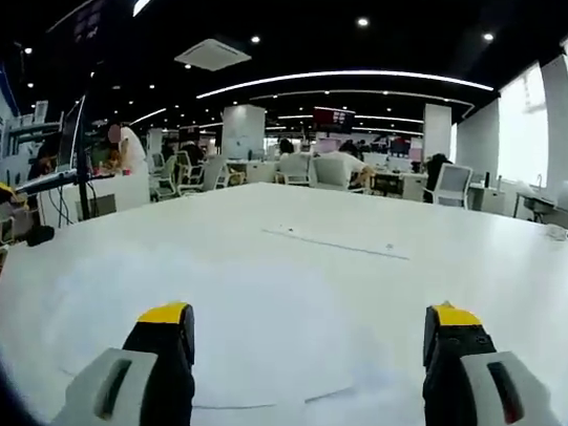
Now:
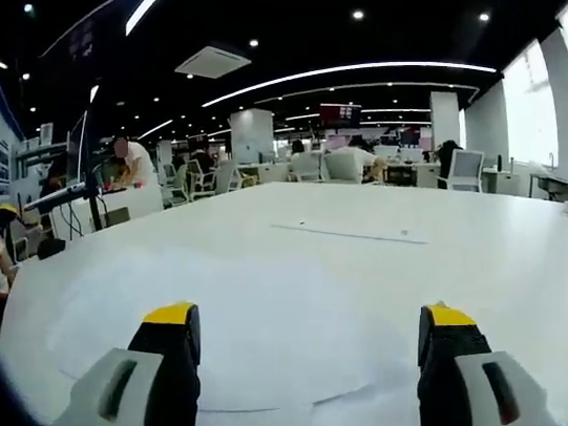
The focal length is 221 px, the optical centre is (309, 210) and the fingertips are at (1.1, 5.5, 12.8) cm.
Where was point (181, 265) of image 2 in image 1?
[173, 264]
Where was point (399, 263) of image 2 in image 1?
[383, 276]
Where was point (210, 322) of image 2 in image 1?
[203, 322]
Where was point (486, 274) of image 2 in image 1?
[464, 291]
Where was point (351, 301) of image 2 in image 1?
[338, 309]
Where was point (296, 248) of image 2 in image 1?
[285, 254]
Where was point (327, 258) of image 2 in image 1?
[314, 266]
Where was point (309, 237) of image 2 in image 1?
[298, 244]
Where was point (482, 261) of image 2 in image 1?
[461, 278]
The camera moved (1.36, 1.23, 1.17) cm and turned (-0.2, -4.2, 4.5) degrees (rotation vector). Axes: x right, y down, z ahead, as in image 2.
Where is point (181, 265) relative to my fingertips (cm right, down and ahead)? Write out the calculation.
Same point in image 1: (173, 264)
Lens distortion: too large to triangulate
Depth ≈ 27.1 cm
Right of the camera ≈ -18.3 cm
Down from the camera ≈ 8.0 cm
From the fingertips = (right, down, depth) - fingertips = (-18.3, 8.0, 27.1) - (1.1, 5.5, 12.8) = (-19.4, 2.5, 14.3) cm
Would closing now pinch that exact spot? no
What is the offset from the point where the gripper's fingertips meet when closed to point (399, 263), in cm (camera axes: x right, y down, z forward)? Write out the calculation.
Same point in image 1: (383, 276)
Lens distortion: small
With the camera's turn undone = (383, 276) rotated by (0.2, 4.2, -4.5) degrees = (407, 270)
Parallax in x = 407 - 399 = 8 px, too small to triangulate
Depth ≈ 26.2 cm
Right of the camera ≈ 11.6 cm
Down from the camera ≈ 6.9 cm
From the fingertips = (right, down, depth) - fingertips = (11.6, 6.9, 26.2) - (1.1, 5.5, 12.8) = (10.5, 1.4, 13.4) cm
Would closing now pinch that exact spot? no
